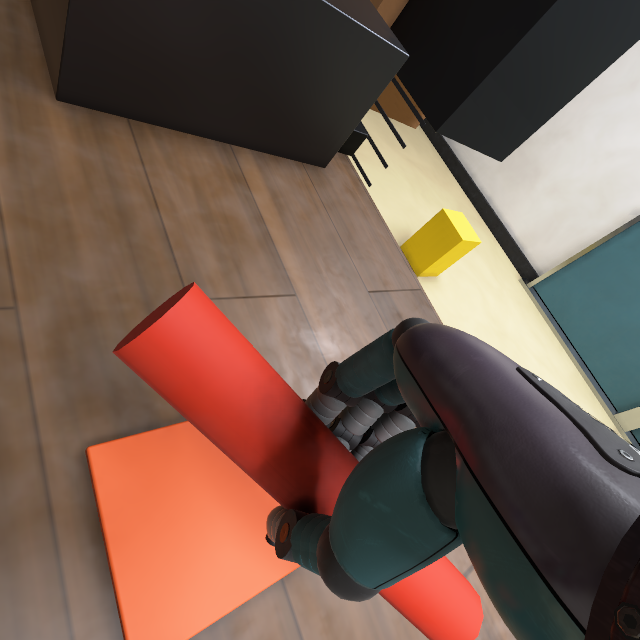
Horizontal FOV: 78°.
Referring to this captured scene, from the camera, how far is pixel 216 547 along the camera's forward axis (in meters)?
0.271

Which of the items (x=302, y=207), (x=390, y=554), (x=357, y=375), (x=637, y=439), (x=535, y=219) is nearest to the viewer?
(x=390, y=554)

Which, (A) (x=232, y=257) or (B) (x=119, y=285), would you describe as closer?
(B) (x=119, y=285)

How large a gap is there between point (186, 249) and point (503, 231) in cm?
358.2

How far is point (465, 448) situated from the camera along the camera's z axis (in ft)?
0.282

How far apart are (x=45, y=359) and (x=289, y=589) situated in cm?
24.2

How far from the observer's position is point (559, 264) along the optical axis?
10.092 feet

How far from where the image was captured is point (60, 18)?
36.2 cm

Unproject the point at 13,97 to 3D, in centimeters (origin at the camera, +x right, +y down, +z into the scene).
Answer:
(-29.1, -21.1, 37.4)

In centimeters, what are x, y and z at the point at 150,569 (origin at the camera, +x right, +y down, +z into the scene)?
(-10.5, 15.4, 24.4)

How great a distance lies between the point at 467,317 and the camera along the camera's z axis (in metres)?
2.418

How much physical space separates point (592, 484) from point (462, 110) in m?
1.535

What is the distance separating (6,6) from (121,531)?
0.553 m

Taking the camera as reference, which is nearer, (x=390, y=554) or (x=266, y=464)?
(x=390, y=554)

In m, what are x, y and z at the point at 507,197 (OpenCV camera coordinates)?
(1.635, -1.068, 3.443)

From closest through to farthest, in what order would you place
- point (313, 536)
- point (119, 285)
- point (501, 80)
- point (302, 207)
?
point (313, 536) → point (119, 285) → point (302, 207) → point (501, 80)

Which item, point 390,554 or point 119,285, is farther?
point 119,285

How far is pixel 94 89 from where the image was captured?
40.7 centimetres

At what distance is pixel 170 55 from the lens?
0.407 metres

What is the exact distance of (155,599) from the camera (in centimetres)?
23.8

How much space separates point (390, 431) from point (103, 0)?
430 millimetres

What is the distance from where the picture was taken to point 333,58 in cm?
48.5

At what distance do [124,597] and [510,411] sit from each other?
0.836 feet
